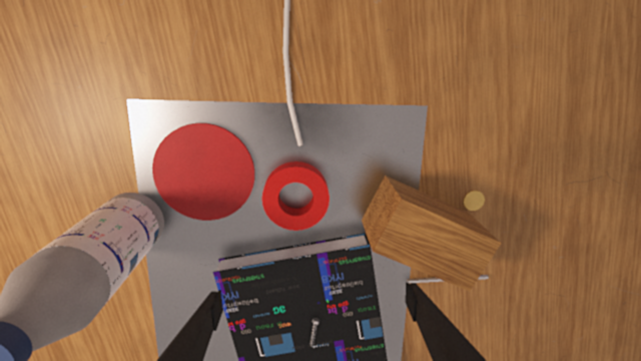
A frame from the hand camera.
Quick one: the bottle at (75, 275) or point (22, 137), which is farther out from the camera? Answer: Point (22, 137)
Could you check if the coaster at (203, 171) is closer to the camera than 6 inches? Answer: No
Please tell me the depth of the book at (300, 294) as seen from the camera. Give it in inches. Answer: 14.5 inches
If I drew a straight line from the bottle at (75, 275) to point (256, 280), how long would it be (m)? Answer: 0.157 meters
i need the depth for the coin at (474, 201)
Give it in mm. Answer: 374 millimeters
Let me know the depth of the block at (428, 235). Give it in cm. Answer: 31.3 centimeters
